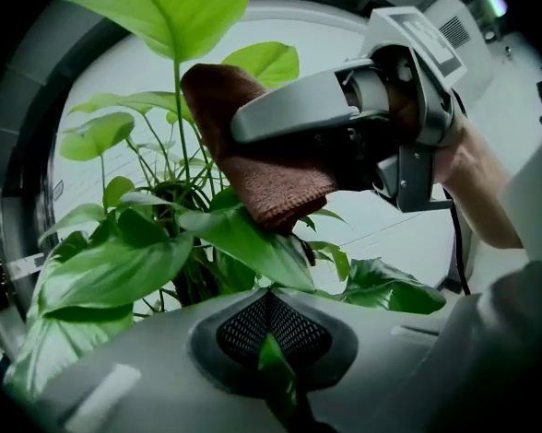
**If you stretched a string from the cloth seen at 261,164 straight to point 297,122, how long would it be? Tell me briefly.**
Going straight from the cloth seen at 261,164 to point 297,122 covers 0.040 meters.

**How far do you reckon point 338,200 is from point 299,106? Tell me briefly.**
The real-world distance between point 338,200 and point 299,106 is approximately 0.591 meters.

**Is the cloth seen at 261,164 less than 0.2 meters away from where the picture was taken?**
Yes

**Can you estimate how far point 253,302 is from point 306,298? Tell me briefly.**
The vector from point 306,298 to point 253,302 has a length of 0.029 meters.

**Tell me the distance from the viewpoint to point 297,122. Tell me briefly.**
In camera coordinates, point 297,122 has a depth of 0.086 meters.

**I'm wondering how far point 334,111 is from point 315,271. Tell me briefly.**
The estimated distance from point 334,111 to point 315,271 is 0.665 meters.

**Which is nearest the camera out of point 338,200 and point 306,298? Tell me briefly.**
Of point 306,298 and point 338,200, the one nearer the lens is point 306,298.

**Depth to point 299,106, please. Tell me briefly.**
Point 299,106 appears at a camera distance of 0.080 meters.

